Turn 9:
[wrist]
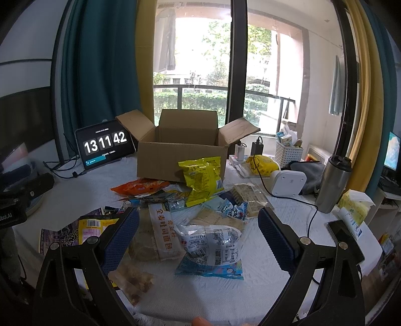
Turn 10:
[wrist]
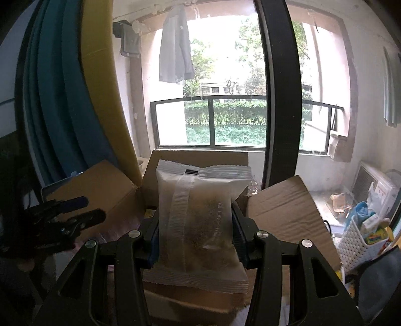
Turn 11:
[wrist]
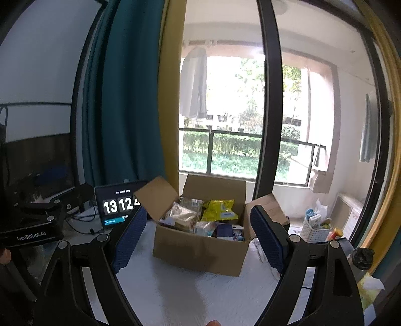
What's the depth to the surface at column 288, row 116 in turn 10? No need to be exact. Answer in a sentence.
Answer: The depth is 27 cm.
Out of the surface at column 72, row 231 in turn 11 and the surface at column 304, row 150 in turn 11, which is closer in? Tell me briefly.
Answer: The surface at column 72, row 231 in turn 11, I think.
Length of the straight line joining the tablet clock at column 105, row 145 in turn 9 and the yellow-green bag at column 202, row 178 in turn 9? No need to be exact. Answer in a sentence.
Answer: I get 45 cm.
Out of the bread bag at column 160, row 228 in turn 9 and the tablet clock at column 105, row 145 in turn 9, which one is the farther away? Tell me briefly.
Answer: The tablet clock, by depth.
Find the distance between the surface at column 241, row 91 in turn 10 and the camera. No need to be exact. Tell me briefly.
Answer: 154 cm or so.
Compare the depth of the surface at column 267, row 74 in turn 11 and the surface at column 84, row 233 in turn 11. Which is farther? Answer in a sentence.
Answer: I'd go with the surface at column 267, row 74 in turn 11.
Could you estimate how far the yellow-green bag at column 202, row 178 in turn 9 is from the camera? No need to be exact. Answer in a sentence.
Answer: Its depth is about 36 cm.
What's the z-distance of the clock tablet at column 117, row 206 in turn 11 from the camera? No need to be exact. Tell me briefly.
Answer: About 55 cm.
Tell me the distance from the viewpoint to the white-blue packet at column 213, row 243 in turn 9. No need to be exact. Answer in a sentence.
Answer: It's roughly 22 cm from the lens.
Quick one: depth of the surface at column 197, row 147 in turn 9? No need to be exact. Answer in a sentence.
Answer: The camera is 43 cm from the surface at column 197, row 147 in turn 9.
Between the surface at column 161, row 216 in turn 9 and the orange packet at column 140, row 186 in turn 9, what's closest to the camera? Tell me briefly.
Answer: the surface at column 161, row 216 in turn 9
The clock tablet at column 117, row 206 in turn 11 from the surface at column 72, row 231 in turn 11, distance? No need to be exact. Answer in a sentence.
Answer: The distance is about 23 cm.
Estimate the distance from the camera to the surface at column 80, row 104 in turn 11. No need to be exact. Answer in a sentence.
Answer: It's 50 cm away.
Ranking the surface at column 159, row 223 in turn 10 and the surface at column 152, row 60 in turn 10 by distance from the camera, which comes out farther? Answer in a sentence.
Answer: The surface at column 152, row 60 in turn 10 is the more distant one.
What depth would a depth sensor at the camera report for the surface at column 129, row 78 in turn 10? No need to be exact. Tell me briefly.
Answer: Somewhere near 156 cm.
